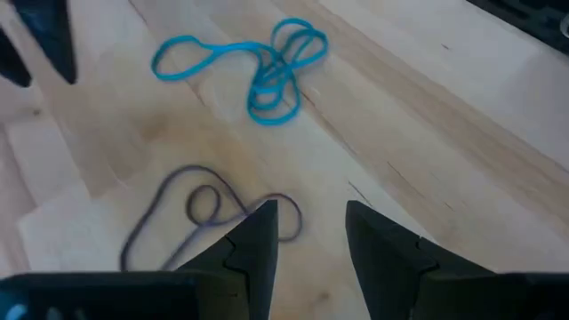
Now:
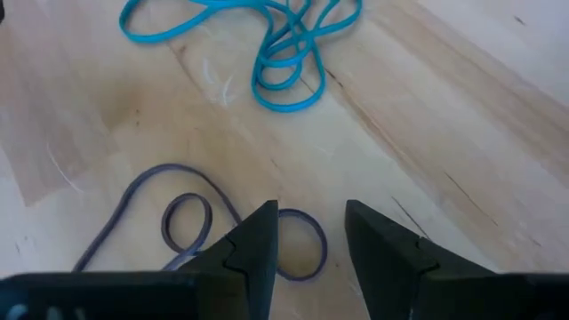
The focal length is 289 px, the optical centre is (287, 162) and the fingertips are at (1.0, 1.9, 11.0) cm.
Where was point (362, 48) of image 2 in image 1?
[328, 74]
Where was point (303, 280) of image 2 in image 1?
[287, 241]
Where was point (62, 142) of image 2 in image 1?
[114, 154]
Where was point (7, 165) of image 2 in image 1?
[78, 173]
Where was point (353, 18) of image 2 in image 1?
[321, 53]
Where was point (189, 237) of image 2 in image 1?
[205, 215]
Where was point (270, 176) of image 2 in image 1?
[262, 171]
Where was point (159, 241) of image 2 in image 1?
[184, 218]
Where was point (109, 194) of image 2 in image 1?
[148, 188]
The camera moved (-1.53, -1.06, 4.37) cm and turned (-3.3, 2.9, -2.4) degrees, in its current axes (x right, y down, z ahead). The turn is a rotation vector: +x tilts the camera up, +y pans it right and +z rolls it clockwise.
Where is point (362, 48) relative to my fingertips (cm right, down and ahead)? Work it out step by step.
Match in image 1: (328, 74)
Lens distortion: small
With the camera's turn undone = (328, 74) rotated by (3.3, -2.9, 2.4) degrees = (318, 58)
Parallax in x = 318 − 362 = -44 px
Pixels from centre = 318 − 287 = 31 px
Depth = (focal length × move right − pixels from centre × move ahead) / parallax = (289 × (-1.53) − 31 × 4.37) / (-44) = (-442.17 − 135.47) / (-44) = -577.64 / (-44) = 13.1 cm
Right of the camera = (x − centre x) × depth / focal length = (362 − 287) × 13.1 / 289 = 3.4 cm
Down from the camera = (y − centre y) × depth / focal length = (48 − 162) × 13.1 / 289 = -5.2 cm
Offset = (right, down, depth) − fingertips = (3.4, -5.2, 13.1) − (1.0, 1.9, 11.0) = (2.4, -7.1, 2.1) cm
Between the fingers? no
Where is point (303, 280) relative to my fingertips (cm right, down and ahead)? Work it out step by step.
Match in image 1: (287, 241)
Lens distortion: small
With the camera's turn undone = (287, 241) rotated by (3.3, -2.9, 2.4) degrees = (270, 223)
Parallax in y = 223 − 280 = -57 px
Pixels from centre = 223 − 162 = 61 px
Depth = (focal length × move down − pixels from centre × move ahead) / parallax = (289 × (-1.06) − 61 × 4.37) / (-57) = (-306.34 − 266.57) / (-57) = -572.91 / (-57) = 10.1 cm
Right of the camera = (x − centre x) × depth / focal length = (303 − 287) × 10.1 / 289 = 0.6 cm
Down from the camera = (y − centre y) × depth / focal length = (280 − 162) × 10.1 / 289 = 4.1 cm
Offset = (right, down, depth) − fingertips = (0.6, 4.1, 10.1) − (1.0, 1.9, 11.0) = (-0.4, 2.2, -0.9) cm
Between the fingers? no
